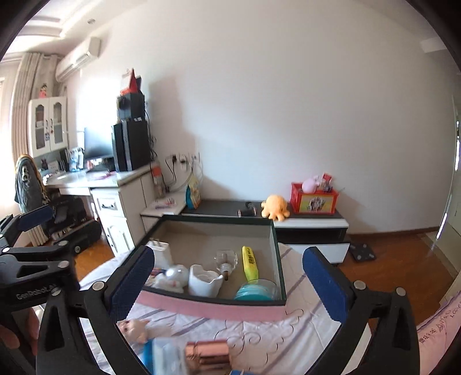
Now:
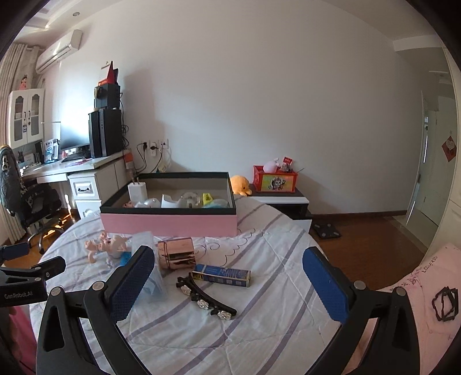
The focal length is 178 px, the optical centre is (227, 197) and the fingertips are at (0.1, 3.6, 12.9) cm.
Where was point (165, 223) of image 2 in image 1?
[194, 307]
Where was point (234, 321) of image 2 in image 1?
out of view
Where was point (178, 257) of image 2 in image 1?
[211, 362]
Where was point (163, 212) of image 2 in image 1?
[192, 298]
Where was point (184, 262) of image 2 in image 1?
[218, 366]
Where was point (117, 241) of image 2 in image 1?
[137, 330]
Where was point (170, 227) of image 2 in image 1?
[200, 310]
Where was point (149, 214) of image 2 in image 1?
[174, 297]
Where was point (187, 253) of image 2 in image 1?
[221, 358]
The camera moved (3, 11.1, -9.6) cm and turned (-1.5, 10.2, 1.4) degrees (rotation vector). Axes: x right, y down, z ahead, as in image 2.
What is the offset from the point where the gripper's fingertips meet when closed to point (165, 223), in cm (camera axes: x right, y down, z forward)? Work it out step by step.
Match in image 1: (194, 307)
Lens distortion: too large to triangulate
Depth by eye ≈ 31.1 cm
Right of the camera ≈ -11.4 cm
Down from the camera ≈ 4.8 cm
From the fingertips = (right, down, depth) - fingertips = (-11.4, 4.8, 31.1) - (0.1, 3.6, 12.9) = (-11.5, 1.2, 18.2) cm
Between the fingers? no
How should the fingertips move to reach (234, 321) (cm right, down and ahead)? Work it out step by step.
Match in image 1: out of view, so can't triangulate
Depth by eye ≈ 16.8 cm
Right of the camera ≈ 0.8 cm
Down from the camera ≈ 14.1 cm
From the fingertips = (right, down, depth) - fingertips = (0.8, 14.1, 16.8) - (0.1, 3.6, 12.9) = (0.7, 10.5, 3.9) cm
Between the fingers? no
